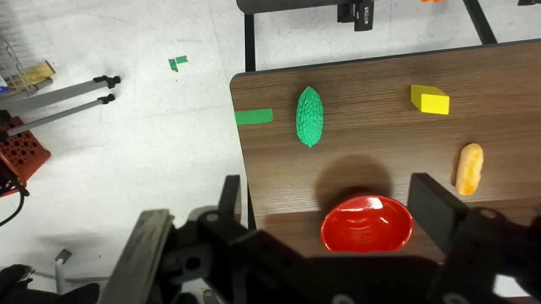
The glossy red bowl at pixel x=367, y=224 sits 61.1 cm from the camera.
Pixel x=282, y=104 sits 50.0 cm from the camera.
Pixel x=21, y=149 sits 131.5 cm from the camera.
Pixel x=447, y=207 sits 12.7 cm from the camera.
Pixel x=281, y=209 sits 60.7 cm from the camera.
